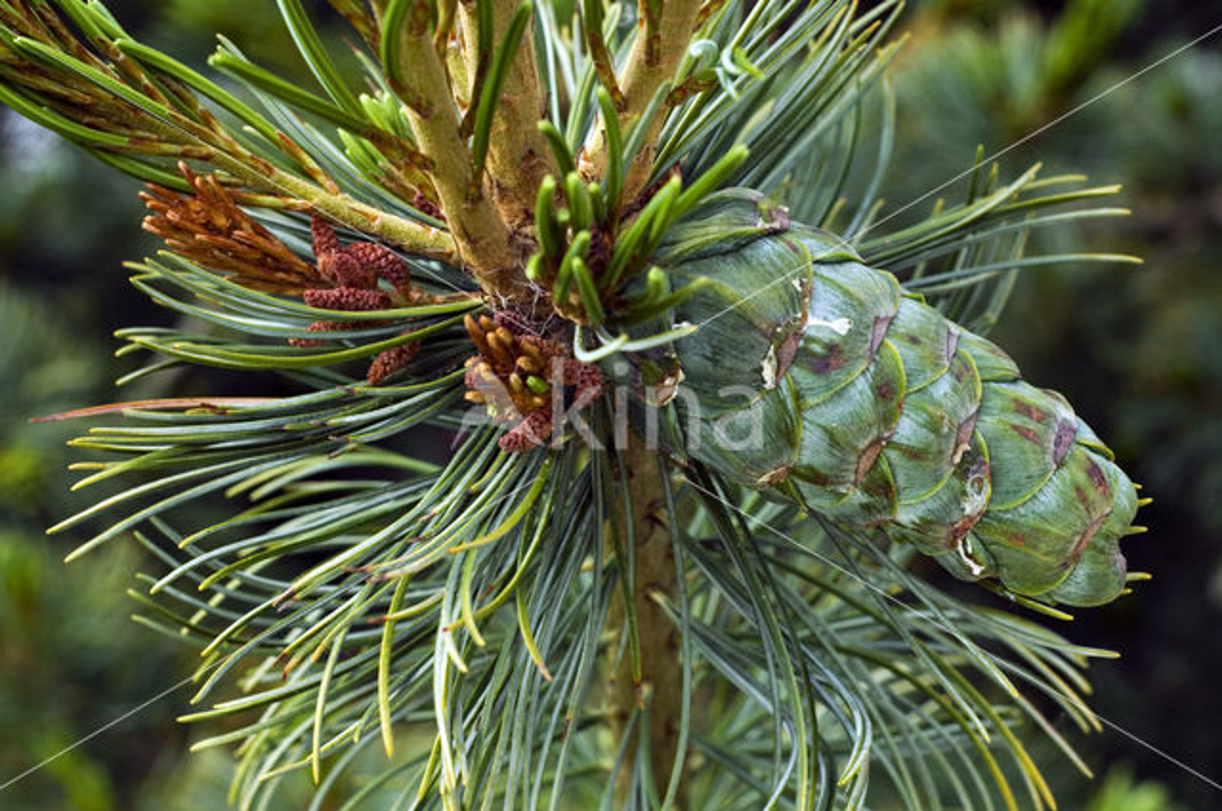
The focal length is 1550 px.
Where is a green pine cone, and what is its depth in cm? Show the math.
Location: (886, 411)
Opposite edges: (657, 254), (1123, 575)
Span in pixels = √((1123 − 657)² + (575 − 254)²) = 566 px
Actual span ≈ 9.0 cm
Depth = focal length × actual span ÷ span in pixels = 1550 × 9.0 ÷ 566 = 24.6 cm
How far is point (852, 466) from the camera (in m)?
0.246
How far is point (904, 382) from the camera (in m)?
0.244
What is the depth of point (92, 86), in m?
0.240
